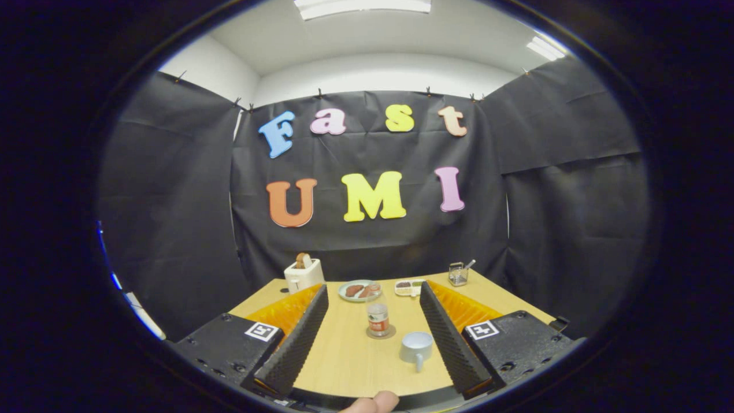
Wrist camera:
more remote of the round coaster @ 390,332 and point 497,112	point 497,112
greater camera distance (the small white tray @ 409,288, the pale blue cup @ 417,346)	the small white tray
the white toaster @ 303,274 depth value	70.3 cm
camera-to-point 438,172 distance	110.0 cm
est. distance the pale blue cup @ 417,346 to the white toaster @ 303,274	55.8 cm
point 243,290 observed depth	88.6 cm
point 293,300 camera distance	10.9 cm
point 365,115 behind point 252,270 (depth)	16.3 cm
